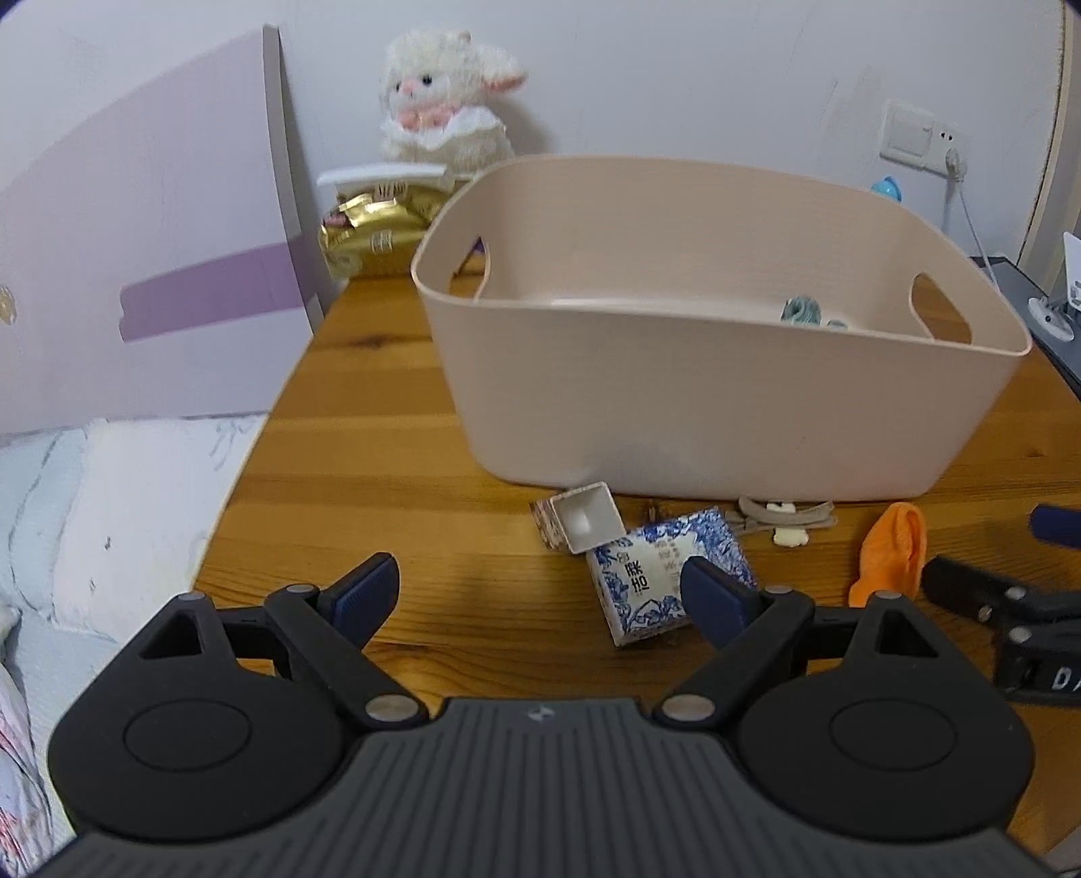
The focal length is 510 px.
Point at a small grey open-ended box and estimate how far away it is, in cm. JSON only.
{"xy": [580, 519], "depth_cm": 19.3}
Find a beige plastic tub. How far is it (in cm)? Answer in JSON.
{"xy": [621, 346], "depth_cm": 17.0}
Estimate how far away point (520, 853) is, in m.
0.037
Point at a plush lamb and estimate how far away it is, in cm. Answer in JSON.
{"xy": [440, 78], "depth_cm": 39.9}
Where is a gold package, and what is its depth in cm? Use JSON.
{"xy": [369, 236], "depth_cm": 41.0}
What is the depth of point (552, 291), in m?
0.364
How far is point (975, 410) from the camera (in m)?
0.169
